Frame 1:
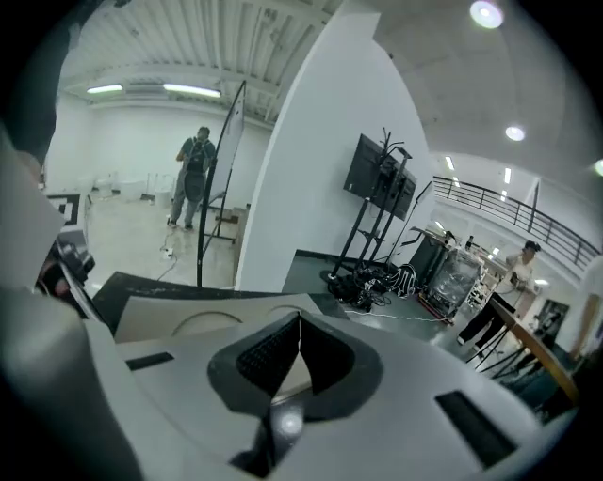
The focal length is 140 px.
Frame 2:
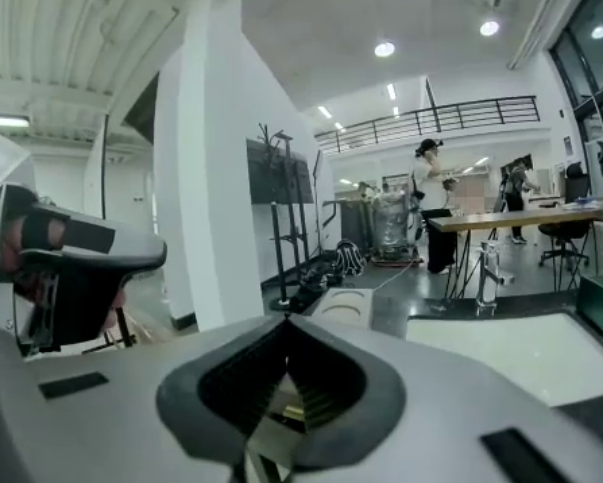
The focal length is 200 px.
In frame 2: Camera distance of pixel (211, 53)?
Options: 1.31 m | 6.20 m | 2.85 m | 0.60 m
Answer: 0.60 m
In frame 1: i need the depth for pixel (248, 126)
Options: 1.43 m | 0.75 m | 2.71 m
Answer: 2.71 m
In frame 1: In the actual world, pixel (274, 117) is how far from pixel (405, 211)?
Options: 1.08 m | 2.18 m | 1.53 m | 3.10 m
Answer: 3.10 m
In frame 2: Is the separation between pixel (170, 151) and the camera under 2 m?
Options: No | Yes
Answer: Yes
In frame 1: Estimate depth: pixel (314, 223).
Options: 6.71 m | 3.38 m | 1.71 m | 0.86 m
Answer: 1.71 m
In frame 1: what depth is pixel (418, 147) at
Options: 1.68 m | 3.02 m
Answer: 1.68 m
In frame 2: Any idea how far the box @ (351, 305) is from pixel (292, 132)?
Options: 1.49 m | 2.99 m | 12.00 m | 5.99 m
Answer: 2.99 m
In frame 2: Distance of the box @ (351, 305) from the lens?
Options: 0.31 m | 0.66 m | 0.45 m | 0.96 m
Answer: 0.45 m
